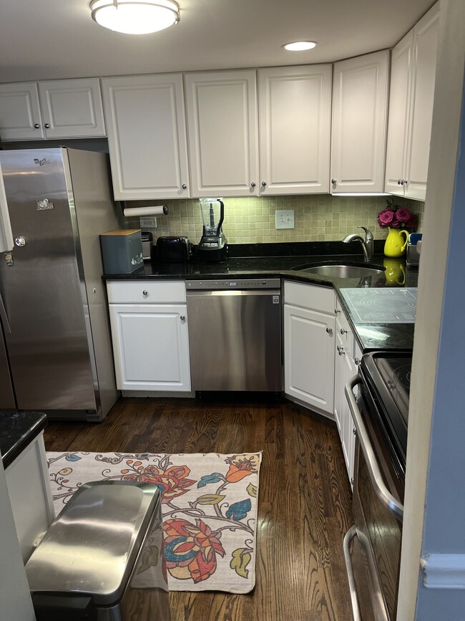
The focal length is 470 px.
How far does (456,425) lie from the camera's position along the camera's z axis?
0.67 m

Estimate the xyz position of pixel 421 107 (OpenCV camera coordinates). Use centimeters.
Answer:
(87, -93, 214)

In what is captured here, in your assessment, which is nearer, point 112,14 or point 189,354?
point 112,14

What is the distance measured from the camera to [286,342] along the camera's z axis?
299 centimetres

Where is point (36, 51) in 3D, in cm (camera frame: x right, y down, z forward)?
(-99, -131, 237)

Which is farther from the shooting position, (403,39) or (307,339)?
(307,339)

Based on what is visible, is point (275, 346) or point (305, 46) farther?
point (275, 346)

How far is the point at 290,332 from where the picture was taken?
2.95 meters

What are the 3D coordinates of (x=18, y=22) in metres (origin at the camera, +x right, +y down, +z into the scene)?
(-0.89, -1.19, 1.94)

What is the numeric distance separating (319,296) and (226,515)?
49.7 inches

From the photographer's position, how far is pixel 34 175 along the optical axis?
2.60 meters

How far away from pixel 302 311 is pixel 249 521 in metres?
1.23

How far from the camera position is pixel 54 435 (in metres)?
2.93

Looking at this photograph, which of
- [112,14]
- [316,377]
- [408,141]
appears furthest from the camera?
[316,377]

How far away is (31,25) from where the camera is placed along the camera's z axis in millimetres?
1983

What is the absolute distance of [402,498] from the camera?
0.96 m

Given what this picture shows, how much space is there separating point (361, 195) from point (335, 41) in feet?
3.39

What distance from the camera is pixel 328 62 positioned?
111 inches

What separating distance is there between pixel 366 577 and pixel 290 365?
5.93ft

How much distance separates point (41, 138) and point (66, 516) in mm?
2554

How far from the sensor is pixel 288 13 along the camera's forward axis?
198 centimetres

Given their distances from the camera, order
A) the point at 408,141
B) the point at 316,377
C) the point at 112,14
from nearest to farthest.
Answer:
the point at 112,14 → the point at 408,141 → the point at 316,377

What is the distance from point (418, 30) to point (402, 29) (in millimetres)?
155
